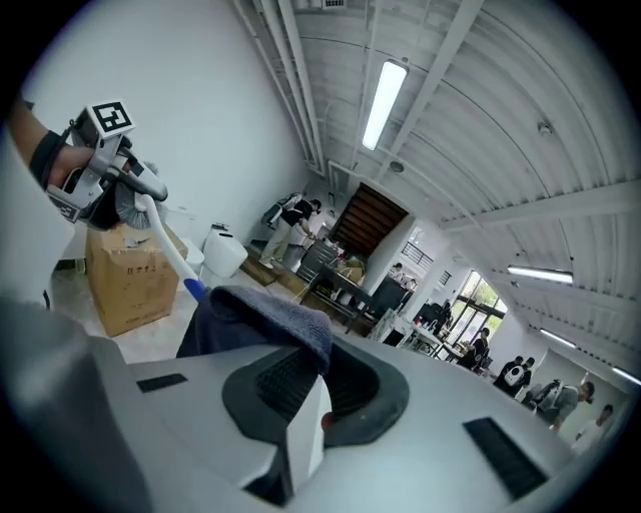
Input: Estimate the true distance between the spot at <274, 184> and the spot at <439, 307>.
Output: 15.3 ft.
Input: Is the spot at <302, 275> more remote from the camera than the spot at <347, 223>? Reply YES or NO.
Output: NO.
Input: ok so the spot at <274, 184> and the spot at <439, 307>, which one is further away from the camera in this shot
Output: The spot at <439, 307>.
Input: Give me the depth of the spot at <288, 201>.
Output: 8.3 ft.
